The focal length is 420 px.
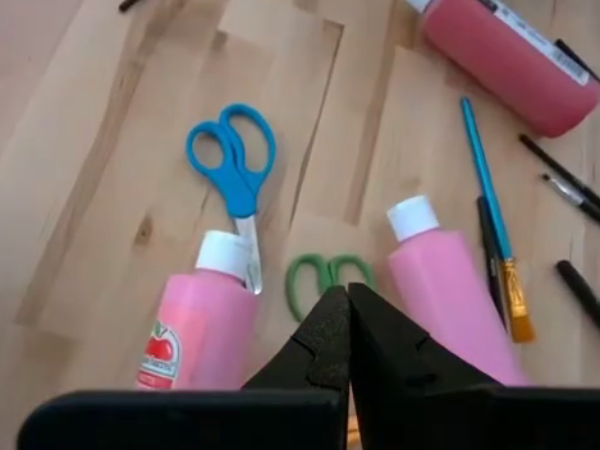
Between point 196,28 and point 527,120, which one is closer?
point 196,28

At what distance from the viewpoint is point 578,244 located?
12.20 inches

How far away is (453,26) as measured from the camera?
0.981 feet

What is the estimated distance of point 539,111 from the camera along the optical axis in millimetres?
307

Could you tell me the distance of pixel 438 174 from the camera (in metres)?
0.30

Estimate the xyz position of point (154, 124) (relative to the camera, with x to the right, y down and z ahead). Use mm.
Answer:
(-93, -64, 265)

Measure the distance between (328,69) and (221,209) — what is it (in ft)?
0.44

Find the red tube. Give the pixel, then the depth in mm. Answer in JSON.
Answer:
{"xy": [500, 59], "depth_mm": 299}

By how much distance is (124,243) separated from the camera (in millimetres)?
242

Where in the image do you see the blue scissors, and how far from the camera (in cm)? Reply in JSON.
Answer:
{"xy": [233, 156], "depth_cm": 26.5}

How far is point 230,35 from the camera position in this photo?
29.5 centimetres

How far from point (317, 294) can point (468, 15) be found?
22.3 centimetres

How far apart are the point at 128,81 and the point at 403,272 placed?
0.21 meters

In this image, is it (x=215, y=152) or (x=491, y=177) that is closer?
(x=215, y=152)

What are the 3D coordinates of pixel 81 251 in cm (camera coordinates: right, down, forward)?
(-12.4, 1.5, 23.6)

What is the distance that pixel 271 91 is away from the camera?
290 millimetres

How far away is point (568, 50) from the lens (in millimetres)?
361

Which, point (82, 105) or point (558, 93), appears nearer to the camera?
point (82, 105)

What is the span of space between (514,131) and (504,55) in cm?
6.1
